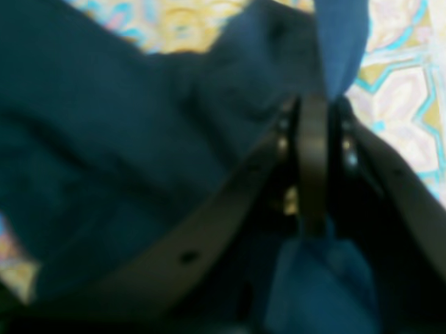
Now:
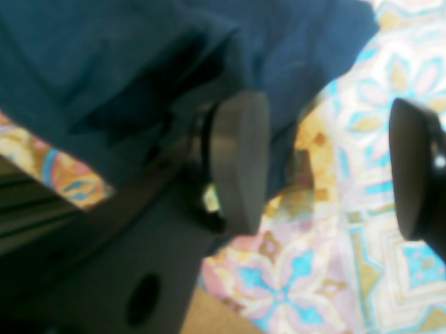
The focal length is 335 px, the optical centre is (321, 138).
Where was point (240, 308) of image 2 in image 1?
out of view
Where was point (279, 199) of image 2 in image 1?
out of view
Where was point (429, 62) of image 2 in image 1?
hidden
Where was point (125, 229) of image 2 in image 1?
on the gripper
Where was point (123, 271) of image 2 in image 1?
on the gripper
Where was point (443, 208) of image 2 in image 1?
on the gripper
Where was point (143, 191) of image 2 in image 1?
on the gripper
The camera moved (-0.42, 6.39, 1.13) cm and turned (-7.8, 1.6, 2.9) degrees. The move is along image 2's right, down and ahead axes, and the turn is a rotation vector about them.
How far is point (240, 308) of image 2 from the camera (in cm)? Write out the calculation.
Same point in image 1: out of view, so can't triangulate
Depth ≈ 19.8 cm
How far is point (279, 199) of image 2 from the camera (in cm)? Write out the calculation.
Same point in image 1: out of view, so can't triangulate
Depth ≈ 19.6 cm
